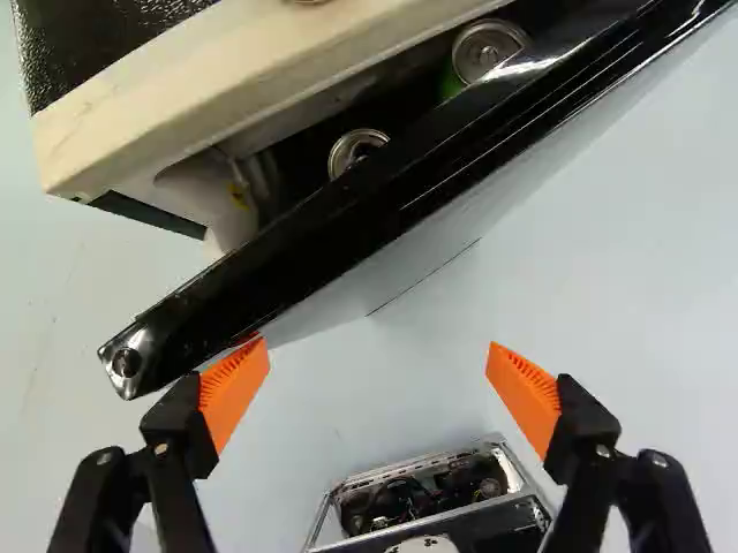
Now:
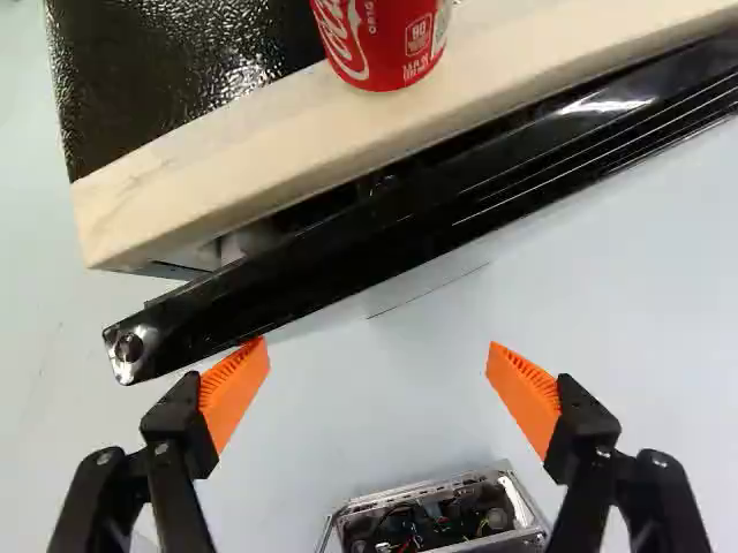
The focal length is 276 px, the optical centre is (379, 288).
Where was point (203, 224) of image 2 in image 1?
[152, 144]
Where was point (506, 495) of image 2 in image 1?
[499, 466]
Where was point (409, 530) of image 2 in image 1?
[406, 504]
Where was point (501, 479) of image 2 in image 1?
[493, 451]
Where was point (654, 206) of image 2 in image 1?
[638, 177]
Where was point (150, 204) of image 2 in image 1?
[101, 128]
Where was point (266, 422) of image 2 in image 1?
[262, 406]
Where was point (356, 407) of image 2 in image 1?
[350, 387]
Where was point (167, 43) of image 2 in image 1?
out of view
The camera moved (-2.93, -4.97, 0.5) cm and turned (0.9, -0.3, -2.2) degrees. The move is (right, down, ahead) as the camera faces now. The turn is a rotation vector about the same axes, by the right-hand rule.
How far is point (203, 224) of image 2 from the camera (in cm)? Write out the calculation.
Same point in image 1: (152, 144)
Lens distortion: small
Without the rotation = (152, 144) rotated by (-0.9, 0.3, 2.2) degrees = (162, 142)
Parallax in y = 142 - 224 = -82 px
Pixels from centre = 142 - 288 = -146 px
Depth = (focal length × move down - pixels from centre × move ahead) / parallax = (276 × (-4.97) - (-146) × 0.5) / (-82) = (-1371.72 - (-73)) / (-82) = -1298.72 / (-82) = 15.8 cm
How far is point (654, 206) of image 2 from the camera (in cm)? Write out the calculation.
Same point in image 1: (638, 177)
Lens distortion: small
Without the rotation = (638, 177) rotated by (-0.9, 0.3, 2.2) degrees = (643, 191)
Parallax in y = 191 - 206 = -15 px
Pixels from centre = 191 - 288 = -97 px
Depth = (focal length × move down - pixels from centre × move ahead) / parallax = (276 × (-4.97) - (-97) × 0.5) / (-15) = (-1371.72 - (-48.5)) / (-15) = -1323.22 / (-15) = 88.2 cm
